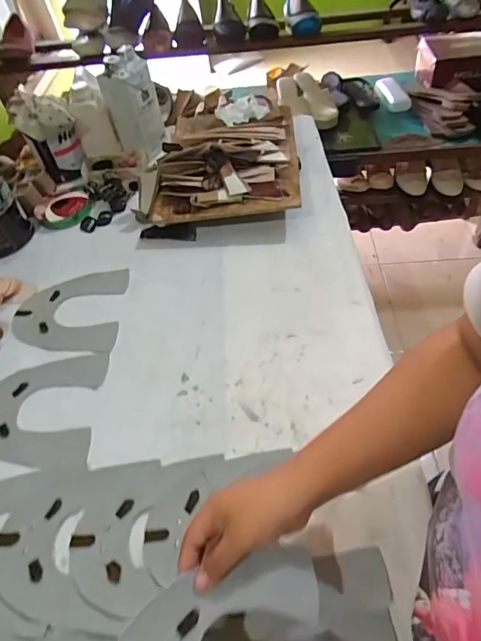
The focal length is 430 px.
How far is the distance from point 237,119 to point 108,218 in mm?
343

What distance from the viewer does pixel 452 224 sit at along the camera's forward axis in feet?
5.399

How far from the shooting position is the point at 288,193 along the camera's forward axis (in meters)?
0.699

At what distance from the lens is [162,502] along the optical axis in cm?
49.8

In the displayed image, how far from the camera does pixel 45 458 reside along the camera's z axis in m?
0.543

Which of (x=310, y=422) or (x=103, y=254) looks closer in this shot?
(x=310, y=422)

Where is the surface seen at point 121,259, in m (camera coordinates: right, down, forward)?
(-0.202, -0.108, 0.733)

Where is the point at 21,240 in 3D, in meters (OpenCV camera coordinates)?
(-0.387, -0.146, 0.770)

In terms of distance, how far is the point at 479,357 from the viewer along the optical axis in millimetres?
362

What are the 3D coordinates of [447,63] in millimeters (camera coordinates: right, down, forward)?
(611, -758, 1147)

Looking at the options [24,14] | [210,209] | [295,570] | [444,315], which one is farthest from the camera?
[24,14]

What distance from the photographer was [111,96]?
80.1 centimetres

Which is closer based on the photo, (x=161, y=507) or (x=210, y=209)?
(x=161, y=507)

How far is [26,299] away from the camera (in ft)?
2.311

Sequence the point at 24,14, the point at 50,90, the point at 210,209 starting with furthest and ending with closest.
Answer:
the point at 24,14
the point at 50,90
the point at 210,209

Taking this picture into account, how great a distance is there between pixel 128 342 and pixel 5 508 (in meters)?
0.233

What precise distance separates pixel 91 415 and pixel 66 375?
0.076 meters

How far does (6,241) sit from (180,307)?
0.352 metres

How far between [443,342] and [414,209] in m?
1.110

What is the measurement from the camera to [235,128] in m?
0.827

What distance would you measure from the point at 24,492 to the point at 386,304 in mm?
1285

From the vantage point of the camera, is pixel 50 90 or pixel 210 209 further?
pixel 50 90

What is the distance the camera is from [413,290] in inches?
61.68
